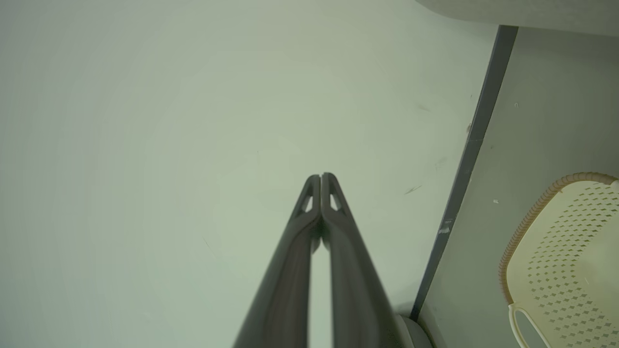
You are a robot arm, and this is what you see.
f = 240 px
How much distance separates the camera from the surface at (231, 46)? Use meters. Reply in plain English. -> The z-distance from the camera to the surface at (231, 46) is 0.435 meters.
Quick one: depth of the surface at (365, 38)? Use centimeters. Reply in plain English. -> Along the camera's viewing axis, the surface at (365, 38) is 46.6 centimeters out.
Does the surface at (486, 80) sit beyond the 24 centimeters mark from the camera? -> Yep.
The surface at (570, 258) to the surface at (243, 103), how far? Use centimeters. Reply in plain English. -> Taking depth into account, the surface at (570, 258) and the surface at (243, 103) are 64.1 centimeters apart.
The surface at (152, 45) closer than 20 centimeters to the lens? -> Nope.
